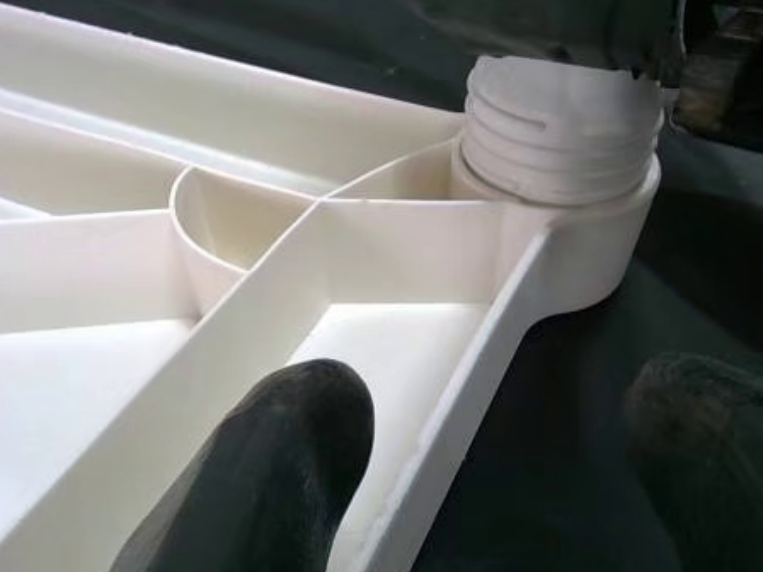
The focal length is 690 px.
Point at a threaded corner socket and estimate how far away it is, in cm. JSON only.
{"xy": [562, 167], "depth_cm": 13.3}
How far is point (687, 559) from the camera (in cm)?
8.1
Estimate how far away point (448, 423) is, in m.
0.087
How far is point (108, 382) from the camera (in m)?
0.139
